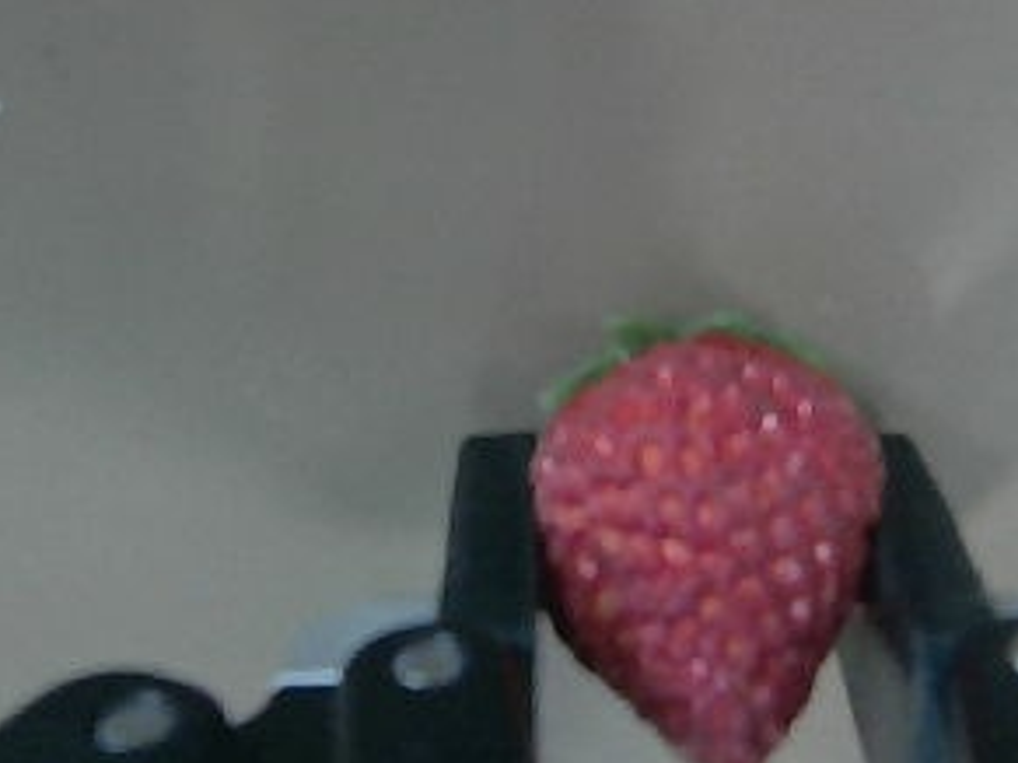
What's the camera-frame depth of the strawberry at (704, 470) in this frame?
That's 13.1 cm.
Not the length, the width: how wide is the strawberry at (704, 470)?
I'd put it at 2.8 cm.
